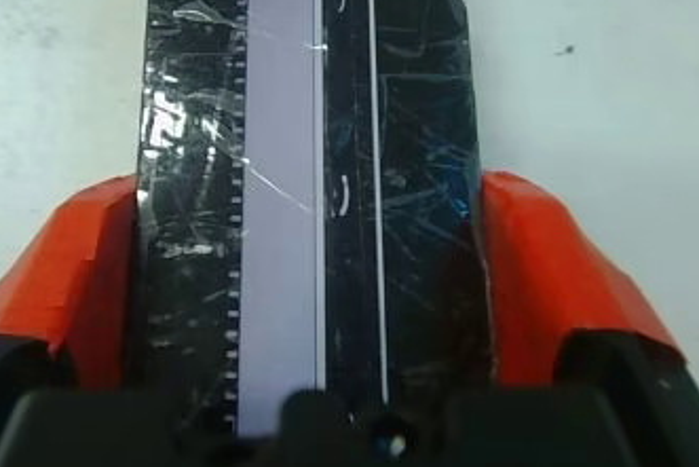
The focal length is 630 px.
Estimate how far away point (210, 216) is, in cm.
10.5
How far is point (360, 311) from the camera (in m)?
0.100
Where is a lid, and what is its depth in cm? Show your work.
Position in the image: (309, 34)
Opposite edges: (138, 161), (476, 161)
Span in the image = 476 − 138 = 338 px
True span ≈ 5.8 cm
Depth = focal length × true span ÷ span in the image = 630 × 5.8 ÷ 338 = 10.8 cm
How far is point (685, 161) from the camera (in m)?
0.140
